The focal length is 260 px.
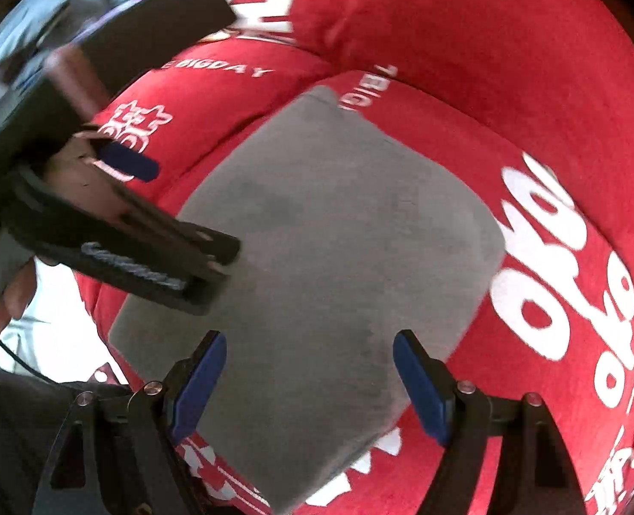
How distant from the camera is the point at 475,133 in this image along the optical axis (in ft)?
0.794

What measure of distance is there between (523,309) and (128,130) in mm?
532

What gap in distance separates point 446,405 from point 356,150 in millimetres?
184

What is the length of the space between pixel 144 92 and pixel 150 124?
0.118 m

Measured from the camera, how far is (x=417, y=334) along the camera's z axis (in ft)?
0.448

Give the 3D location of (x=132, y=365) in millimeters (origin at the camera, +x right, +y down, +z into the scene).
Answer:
(-139, 81, 150)

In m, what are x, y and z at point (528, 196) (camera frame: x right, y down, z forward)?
(0.233, -0.069, 0.215)

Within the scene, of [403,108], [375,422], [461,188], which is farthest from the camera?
[403,108]

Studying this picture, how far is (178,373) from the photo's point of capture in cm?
7.7

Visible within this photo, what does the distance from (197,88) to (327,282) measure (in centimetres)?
35.9

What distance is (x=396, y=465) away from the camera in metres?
0.147

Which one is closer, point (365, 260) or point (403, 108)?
point (365, 260)

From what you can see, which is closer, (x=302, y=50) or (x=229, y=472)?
(x=229, y=472)

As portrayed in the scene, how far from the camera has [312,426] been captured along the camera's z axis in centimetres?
11.9

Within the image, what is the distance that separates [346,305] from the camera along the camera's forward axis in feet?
0.475

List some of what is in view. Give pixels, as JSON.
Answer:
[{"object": "red back cushion", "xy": [508, 59]}]

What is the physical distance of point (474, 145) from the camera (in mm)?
237

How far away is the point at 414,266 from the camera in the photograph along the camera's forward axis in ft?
0.502
